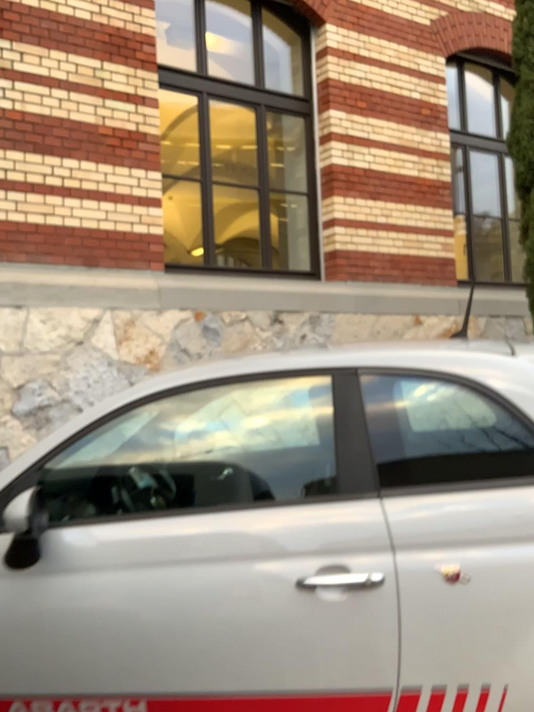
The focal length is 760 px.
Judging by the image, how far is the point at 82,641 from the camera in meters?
2.20

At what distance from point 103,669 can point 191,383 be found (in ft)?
2.82

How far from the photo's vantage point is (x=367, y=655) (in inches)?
80.6

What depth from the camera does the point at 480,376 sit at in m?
2.24

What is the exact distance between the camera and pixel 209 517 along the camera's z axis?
7.22ft

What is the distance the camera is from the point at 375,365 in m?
2.29

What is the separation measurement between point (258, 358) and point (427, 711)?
1.10m

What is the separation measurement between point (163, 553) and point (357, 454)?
66 centimetres

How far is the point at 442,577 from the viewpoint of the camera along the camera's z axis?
204 cm

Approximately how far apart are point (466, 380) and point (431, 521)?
435mm

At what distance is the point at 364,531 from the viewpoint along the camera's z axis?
2.12 meters

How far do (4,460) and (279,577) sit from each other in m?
3.28

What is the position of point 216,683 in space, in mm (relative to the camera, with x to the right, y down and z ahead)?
(-139, 900, 2122)

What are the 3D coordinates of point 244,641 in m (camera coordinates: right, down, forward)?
(-0.06, 0.78, 2.11)

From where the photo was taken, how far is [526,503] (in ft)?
6.80

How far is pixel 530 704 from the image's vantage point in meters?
1.97

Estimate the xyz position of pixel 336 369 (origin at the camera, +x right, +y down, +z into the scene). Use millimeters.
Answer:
(210, 41, 2305)
